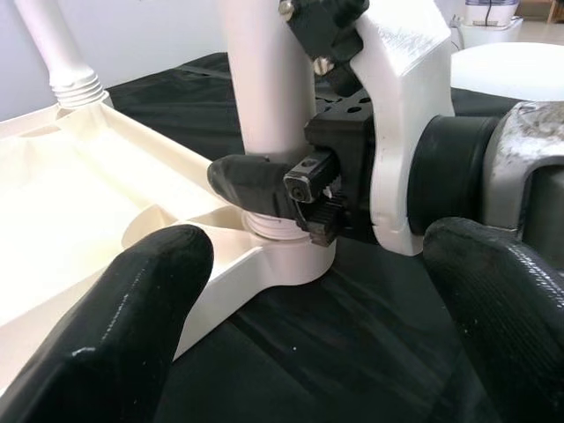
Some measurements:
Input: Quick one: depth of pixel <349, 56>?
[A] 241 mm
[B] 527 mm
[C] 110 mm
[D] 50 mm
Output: C
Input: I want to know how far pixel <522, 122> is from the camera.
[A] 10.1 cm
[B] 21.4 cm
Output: A
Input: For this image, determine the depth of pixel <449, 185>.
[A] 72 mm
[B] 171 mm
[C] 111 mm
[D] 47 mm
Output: C
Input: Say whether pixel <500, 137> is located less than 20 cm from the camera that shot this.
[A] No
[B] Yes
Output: B
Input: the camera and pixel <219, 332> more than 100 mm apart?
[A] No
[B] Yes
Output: B
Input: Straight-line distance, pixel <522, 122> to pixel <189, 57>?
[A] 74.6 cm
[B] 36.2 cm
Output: A
